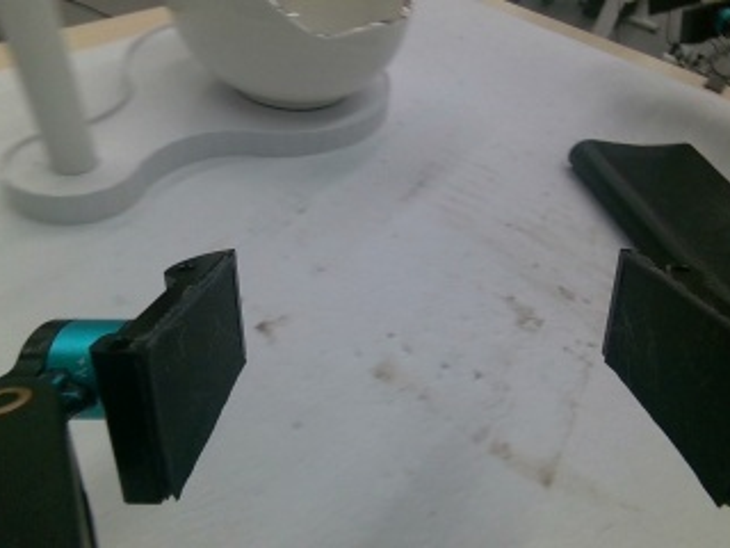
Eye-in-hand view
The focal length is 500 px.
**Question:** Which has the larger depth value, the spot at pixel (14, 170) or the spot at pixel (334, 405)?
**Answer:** The spot at pixel (14, 170)

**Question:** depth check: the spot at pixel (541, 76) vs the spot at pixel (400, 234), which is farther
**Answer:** The spot at pixel (541, 76)

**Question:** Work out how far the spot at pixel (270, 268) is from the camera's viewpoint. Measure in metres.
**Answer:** 0.223 m

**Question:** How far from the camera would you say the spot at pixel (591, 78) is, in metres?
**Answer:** 0.448 m

